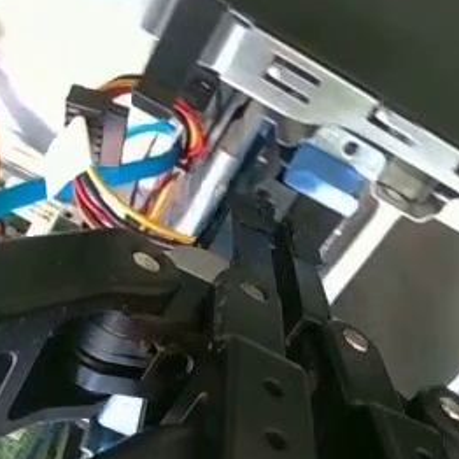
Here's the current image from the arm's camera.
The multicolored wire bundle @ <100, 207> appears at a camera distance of seventeen centimetres.
